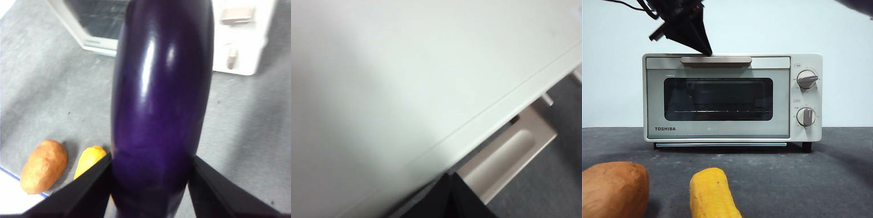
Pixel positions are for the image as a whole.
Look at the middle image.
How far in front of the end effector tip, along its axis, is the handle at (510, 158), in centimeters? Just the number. 2.8
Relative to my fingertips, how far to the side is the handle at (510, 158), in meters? right: 0.033
